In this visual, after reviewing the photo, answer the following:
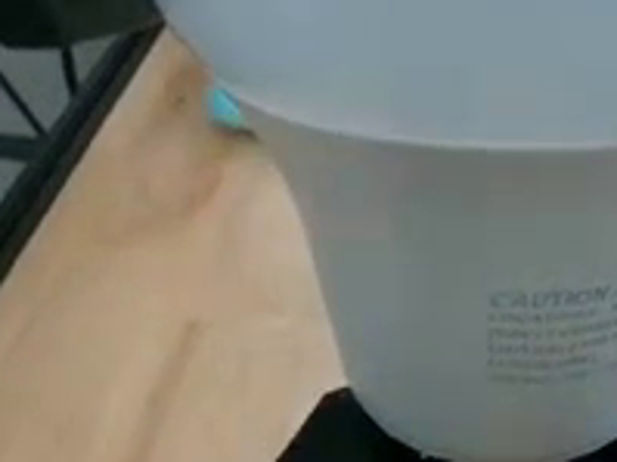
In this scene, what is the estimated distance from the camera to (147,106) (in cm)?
46.8

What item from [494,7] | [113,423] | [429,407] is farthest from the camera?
[113,423]

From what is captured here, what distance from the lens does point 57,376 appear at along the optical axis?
0.340 metres

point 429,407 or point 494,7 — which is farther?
point 429,407

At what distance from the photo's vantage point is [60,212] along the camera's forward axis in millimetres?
409

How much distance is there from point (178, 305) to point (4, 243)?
0.255 feet

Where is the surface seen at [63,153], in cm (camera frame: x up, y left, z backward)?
(3.2, 10.1, -44.2)

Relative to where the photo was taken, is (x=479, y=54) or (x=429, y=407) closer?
(x=479, y=54)

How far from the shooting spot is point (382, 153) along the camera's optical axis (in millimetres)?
66

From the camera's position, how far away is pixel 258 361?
1.118ft

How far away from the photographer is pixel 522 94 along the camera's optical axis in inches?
2.37

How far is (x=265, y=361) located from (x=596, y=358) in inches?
10.53

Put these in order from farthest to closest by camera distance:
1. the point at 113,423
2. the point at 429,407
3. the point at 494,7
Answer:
1. the point at 113,423
2. the point at 429,407
3. the point at 494,7

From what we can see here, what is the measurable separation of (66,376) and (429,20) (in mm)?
299

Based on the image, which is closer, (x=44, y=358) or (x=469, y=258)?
(x=469, y=258)

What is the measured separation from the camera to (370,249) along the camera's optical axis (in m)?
0.075

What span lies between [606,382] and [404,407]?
0.017 metres

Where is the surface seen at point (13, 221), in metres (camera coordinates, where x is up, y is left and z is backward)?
(0.003, 0.112, -0.407)

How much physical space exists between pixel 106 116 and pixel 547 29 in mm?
418

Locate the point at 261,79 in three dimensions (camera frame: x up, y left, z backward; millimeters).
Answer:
(10, 3, -68)

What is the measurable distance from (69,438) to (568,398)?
0.859 ft

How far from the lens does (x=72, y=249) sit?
392 mm

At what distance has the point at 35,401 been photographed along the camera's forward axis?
0.332m
